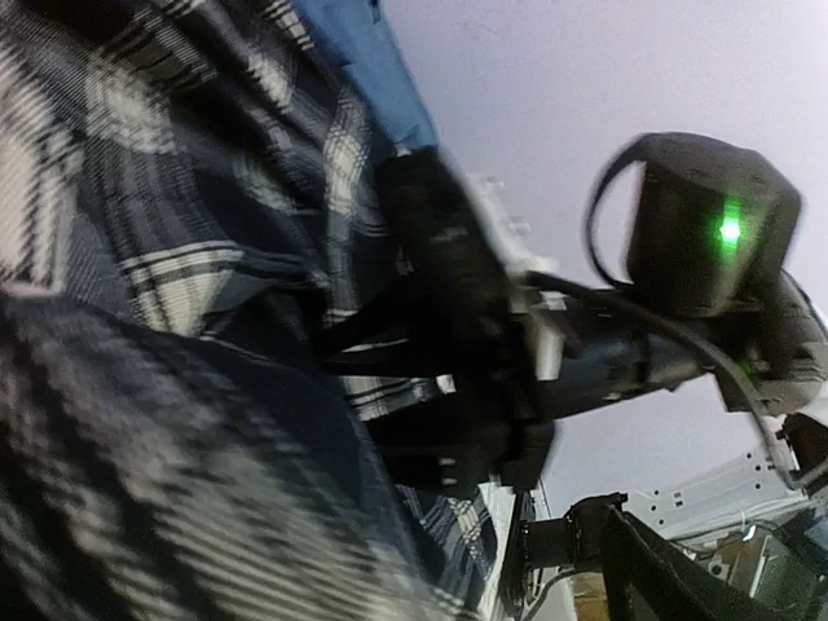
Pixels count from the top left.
What is the remaining forward travel for the fingers to reach the blue cloth @ (355, 32) in centimeters?
Answer: The blue cloth @ (355, 32) is 37.7 cm ahead.
What is the two-direction offset between the gripper axis and the blue cloth @ (355, 32) in centimeters?
Answer: Jog 6.7 cm to the left and 19.0 cm up.
